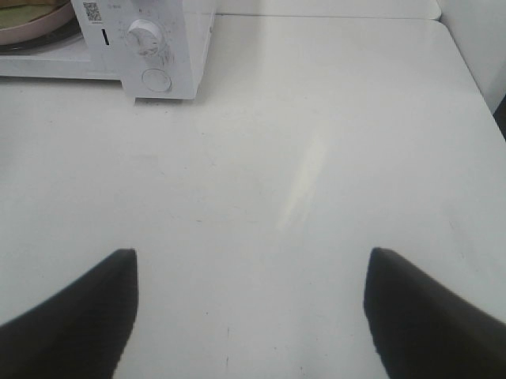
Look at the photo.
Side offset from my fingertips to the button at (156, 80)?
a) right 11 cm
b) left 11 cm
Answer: b)
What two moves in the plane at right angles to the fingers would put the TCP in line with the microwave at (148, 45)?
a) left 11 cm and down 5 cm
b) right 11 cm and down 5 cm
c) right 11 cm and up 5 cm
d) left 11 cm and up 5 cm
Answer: d)
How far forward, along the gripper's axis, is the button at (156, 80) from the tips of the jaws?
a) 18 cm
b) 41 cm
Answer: b)
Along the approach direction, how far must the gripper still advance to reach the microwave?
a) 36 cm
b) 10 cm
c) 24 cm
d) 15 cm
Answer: a)
